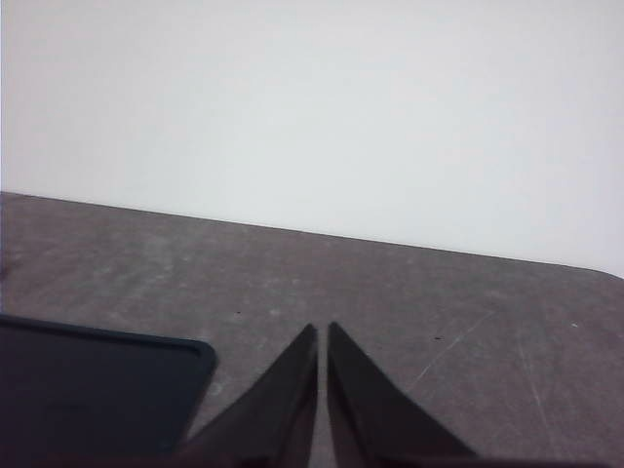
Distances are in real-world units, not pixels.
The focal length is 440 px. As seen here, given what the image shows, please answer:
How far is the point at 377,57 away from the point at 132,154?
41.4 centimetres

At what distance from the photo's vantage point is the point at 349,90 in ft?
2.150

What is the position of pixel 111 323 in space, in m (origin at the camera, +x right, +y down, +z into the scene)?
(-0.207, 0.090, 0.439)

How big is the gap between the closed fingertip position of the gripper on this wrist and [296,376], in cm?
3.3

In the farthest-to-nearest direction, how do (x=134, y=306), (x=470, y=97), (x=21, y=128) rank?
(x=21, y=128) > (x=470, y=97) > (x=134, y=306)

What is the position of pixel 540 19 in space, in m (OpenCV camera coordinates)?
(0.302, -0.293, 0.603)

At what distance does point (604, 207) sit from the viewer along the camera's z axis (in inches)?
27.59

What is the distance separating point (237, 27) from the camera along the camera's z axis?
63.3cm

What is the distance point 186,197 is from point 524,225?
1.827ft

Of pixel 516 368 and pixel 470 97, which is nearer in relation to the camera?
pixel 516 368

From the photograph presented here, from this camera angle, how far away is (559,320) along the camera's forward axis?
0.565m

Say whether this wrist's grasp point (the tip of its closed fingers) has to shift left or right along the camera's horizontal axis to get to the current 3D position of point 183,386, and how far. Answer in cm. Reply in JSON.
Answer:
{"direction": "left", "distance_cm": 11.3}

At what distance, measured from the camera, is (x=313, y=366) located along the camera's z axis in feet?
0.340

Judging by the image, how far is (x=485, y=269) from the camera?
0.693 meters

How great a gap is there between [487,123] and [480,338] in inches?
13.20

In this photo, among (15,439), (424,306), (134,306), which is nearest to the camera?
(15,439)

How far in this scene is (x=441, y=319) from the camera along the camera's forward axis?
0.528 metres

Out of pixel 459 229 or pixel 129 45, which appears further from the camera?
pixel 459 229

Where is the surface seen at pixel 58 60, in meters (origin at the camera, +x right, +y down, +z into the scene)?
(-0.394, -0.260, 0.666)

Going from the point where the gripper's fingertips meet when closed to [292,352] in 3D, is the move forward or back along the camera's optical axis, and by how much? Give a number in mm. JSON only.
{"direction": "back", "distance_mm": 21}

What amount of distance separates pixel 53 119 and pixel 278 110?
35.9 centimetres

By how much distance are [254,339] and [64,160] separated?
50.3 cm

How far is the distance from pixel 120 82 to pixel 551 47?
630mm

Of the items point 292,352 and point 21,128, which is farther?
point 21,128

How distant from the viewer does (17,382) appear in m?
0.347

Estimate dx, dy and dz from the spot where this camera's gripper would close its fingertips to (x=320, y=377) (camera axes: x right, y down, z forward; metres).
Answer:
(-0.001, 0.102, 0.277)

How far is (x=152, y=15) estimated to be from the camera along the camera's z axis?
0.634m
